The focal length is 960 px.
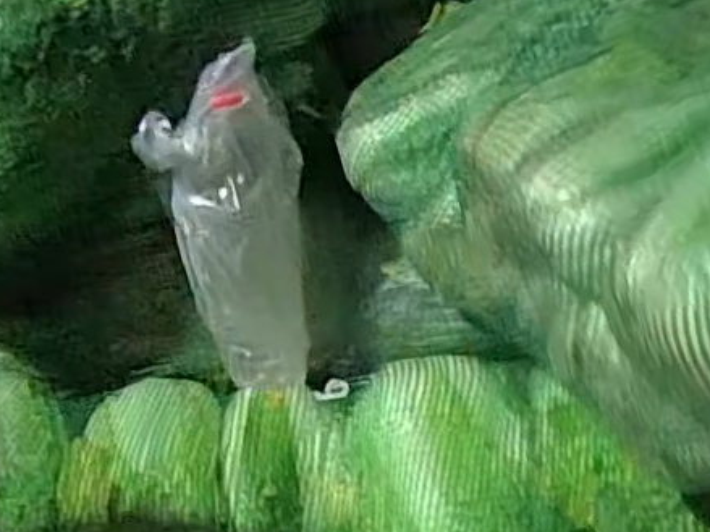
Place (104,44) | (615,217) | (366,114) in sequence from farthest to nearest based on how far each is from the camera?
(366,114) → (104,44) → (615,217)

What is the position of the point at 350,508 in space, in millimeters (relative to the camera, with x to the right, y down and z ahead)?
(-4, 181, 711)

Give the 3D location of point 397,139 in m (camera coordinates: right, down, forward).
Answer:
(0.031, -0.095, 0.724)

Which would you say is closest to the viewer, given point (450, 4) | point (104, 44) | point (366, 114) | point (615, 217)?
point (615, 217)

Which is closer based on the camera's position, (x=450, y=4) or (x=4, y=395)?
(x=4, y=395)

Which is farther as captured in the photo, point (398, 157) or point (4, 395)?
point (4, 395)

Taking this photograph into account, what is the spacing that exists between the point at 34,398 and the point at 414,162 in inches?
14.90

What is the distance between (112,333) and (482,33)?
1.302 ft

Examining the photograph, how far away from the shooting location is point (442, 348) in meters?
0.783

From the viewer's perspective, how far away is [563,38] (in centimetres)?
70.0

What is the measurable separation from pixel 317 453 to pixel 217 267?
6.48 inches

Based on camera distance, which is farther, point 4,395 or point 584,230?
point 4,395

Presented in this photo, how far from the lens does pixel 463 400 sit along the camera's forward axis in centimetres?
73.4

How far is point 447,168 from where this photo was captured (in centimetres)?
70.7

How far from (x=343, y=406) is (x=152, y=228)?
212 mm

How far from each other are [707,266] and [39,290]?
57.2 centimetres

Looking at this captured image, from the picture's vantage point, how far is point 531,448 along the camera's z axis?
2.317ft

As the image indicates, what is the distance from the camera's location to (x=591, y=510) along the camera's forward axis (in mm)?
650

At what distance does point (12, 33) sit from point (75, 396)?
0.312 m

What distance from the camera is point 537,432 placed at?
0.710 metres

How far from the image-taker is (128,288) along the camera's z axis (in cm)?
79.6

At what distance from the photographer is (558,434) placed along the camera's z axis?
0.699m

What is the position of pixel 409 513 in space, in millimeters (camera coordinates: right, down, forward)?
(39, 176, 678)
